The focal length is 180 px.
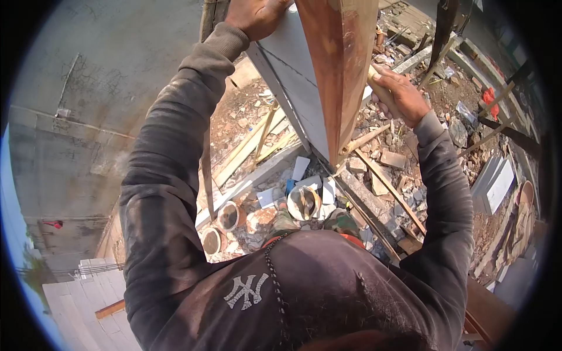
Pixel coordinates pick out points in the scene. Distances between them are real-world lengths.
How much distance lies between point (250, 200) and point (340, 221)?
98.3 cm

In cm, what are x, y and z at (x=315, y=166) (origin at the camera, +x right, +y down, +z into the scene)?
(32.4, -8.8, 149.2)

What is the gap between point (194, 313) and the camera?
14.5 cm

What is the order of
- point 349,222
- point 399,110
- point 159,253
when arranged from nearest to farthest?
point 159,253
point 399,110
point 349,222

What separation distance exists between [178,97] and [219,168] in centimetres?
175.6

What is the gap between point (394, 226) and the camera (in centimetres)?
111.0

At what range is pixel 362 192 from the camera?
120.9cm

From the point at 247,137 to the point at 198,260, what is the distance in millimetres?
1740

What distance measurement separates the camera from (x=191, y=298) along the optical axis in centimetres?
16.3

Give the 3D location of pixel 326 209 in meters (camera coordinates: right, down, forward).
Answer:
(0.400, 0.269, 1.430)

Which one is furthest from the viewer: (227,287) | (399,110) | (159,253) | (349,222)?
(349,222)

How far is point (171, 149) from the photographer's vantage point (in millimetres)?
210

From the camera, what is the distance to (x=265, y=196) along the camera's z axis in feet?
4.883

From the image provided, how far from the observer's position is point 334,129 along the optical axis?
1.475ft

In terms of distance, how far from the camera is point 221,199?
1620 mm

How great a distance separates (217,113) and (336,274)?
224.6 centimetres

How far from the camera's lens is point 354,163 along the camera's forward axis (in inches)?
51.20

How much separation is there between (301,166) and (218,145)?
1.025 metres

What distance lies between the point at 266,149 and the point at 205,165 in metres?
1.103

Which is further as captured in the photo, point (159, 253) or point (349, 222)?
point (349, 222)

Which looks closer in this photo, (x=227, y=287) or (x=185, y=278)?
(x=185, y=278)

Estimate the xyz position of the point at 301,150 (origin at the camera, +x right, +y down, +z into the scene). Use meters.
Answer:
(0.203, -0.213, 1.477)
